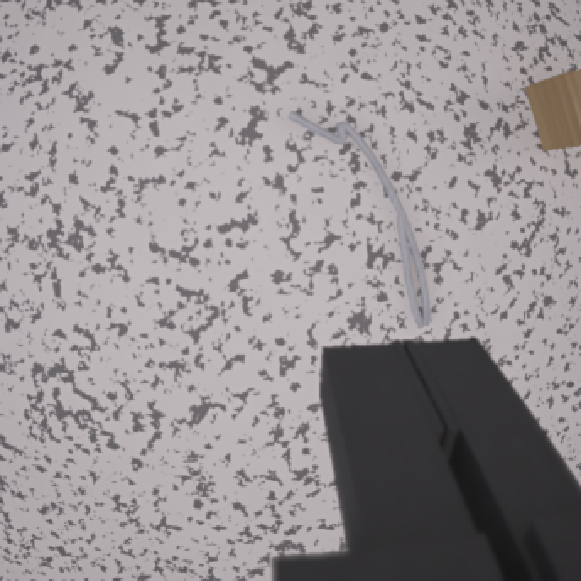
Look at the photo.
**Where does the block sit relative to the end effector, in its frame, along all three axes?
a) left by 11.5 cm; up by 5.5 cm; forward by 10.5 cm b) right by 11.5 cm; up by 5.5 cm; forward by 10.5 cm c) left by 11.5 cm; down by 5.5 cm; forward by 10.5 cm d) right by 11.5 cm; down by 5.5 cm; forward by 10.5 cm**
b

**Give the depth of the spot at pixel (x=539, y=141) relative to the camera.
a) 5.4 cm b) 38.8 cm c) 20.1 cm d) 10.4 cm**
c

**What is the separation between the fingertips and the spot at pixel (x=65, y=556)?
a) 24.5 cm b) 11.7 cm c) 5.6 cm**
a

